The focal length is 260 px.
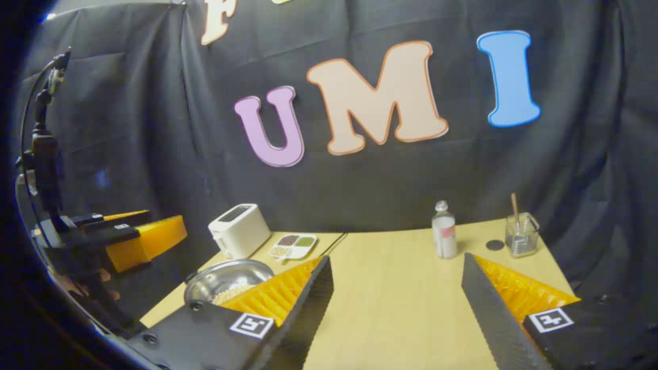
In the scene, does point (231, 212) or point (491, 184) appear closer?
point (491, 184)

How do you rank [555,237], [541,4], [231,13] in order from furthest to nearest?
[231,13], [555,237], [541,4]

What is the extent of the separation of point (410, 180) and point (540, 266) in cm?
49.0

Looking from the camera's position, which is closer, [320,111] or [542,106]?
[542,106]

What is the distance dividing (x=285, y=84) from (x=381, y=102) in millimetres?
331

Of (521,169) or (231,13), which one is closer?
(521,169)

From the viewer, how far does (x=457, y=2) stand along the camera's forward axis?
1.513 feet

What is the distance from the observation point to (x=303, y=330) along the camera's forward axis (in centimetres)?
9.3

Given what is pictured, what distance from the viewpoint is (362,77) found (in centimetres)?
66.8

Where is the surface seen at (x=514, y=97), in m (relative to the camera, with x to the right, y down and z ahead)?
(0.495, -0.264, 0.518)

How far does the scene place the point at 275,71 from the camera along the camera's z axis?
2.526 feet

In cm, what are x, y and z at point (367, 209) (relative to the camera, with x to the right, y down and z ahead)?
(13.0, 9.8, 87.2)

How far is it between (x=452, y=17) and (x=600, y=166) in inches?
28.56

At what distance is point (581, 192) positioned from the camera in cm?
53.3

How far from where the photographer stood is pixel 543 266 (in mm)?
442

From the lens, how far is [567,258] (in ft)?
2.01

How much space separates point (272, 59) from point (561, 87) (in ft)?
3.02

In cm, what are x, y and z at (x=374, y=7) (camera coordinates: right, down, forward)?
(9.6, -57.3, 55.8)

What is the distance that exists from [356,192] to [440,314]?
51.8cm

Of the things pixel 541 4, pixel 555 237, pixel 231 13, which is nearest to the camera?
pixel 541 4

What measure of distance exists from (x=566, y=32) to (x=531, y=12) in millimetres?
129

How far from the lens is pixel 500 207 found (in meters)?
0.68

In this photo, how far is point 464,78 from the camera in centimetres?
56.0
